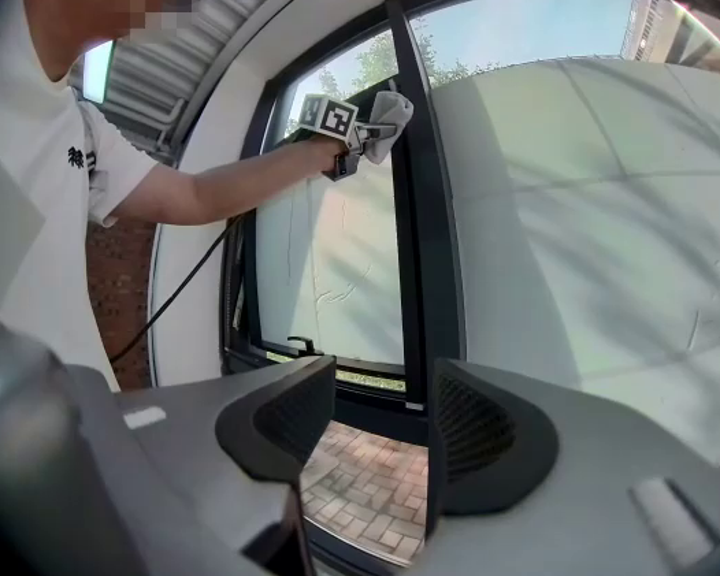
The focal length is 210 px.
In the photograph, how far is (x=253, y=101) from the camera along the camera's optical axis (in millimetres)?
888

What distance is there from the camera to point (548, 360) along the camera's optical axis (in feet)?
0.981

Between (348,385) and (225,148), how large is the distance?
3.808 feet

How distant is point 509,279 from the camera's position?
0.341 meters

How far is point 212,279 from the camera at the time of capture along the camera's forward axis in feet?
2.661

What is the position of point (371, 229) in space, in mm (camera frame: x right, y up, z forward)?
(30, 161, 551)

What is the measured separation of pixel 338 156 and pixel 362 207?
21.7 centimetres

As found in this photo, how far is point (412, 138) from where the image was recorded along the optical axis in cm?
34.7

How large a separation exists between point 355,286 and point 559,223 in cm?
51.9

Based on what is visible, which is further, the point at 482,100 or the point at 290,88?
the point at 290,88

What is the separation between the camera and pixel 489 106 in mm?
331

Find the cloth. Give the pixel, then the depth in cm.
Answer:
(392, 115), 32.7 cm

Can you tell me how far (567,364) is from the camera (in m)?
0.276

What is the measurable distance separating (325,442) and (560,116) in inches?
89.89

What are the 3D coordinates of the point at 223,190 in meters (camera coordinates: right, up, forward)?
(-0.241, 0.159, 0.308)

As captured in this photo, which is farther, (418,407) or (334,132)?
(418,407)

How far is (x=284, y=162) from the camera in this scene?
0.318m

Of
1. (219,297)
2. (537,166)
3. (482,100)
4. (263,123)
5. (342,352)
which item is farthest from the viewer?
(263,123)
